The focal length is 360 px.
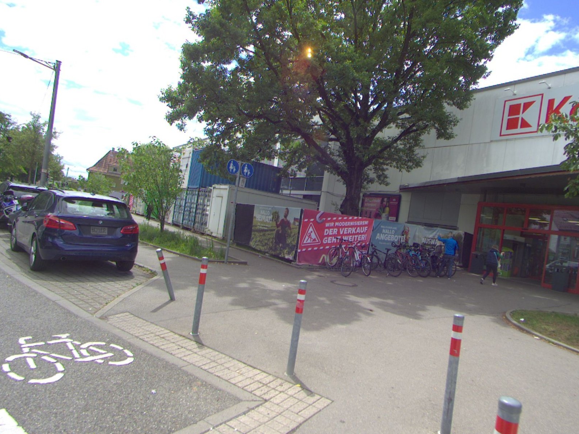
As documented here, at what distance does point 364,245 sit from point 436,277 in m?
3.26

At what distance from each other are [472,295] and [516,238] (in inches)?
426

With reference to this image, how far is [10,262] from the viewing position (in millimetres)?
7679

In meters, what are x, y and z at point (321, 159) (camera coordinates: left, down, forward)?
(-2.01, -3.43, 22.08)

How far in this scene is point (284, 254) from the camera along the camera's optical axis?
13348 millimetres

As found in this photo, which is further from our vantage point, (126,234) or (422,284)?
(422,284)

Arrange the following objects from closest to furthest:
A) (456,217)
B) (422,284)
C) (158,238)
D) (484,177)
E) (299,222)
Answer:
(422,284) → (299,222) → (158,238) → (484,177) → (456,217)

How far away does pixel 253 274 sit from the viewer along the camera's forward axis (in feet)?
31.3

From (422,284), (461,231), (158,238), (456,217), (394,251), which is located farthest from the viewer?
(456,217)

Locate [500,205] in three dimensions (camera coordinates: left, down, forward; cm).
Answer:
(-1055, -56, 1722)

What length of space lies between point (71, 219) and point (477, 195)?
66.0ft

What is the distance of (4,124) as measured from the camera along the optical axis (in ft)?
273

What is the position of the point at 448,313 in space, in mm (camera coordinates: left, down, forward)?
(-3513, 2039, 7630)

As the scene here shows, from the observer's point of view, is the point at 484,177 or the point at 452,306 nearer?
the point at 452,306

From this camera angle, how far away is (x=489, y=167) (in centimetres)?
1989

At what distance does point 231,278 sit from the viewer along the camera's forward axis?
8441mm

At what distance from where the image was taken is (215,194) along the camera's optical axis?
2109cm

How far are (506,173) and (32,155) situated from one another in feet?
89.7

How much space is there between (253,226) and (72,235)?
30.2ft

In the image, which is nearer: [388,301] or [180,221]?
[388,301]

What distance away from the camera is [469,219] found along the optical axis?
2048cm

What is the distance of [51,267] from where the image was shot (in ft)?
25.1

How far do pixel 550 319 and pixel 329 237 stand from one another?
24.2 feet
